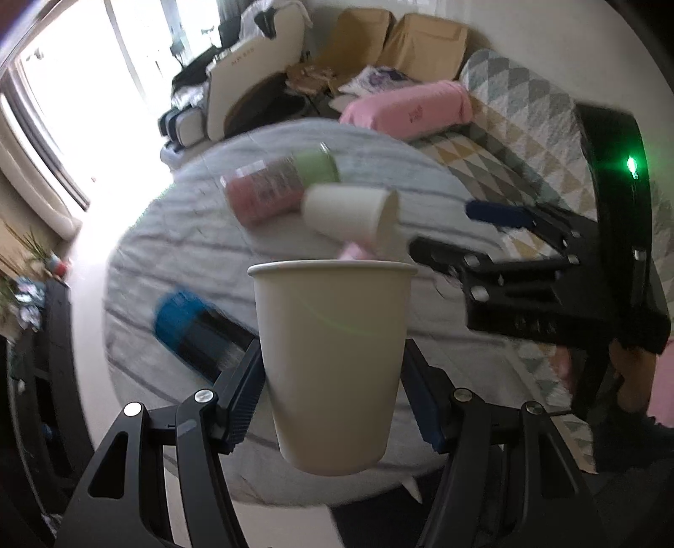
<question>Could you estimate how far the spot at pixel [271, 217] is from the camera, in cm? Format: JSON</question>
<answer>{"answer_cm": 31.1}</answer>
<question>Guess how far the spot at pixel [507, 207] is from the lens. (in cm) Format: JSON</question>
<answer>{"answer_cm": 16.3}</answer>
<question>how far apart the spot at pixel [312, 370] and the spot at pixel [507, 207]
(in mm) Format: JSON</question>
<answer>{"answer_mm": 185}</answer>
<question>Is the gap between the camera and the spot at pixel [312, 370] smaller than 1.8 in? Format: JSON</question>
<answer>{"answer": false}</answer>
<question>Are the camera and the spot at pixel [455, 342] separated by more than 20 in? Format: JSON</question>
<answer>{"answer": false}</answer>
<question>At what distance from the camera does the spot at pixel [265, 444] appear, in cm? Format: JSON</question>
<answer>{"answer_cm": 19.2}</answer>
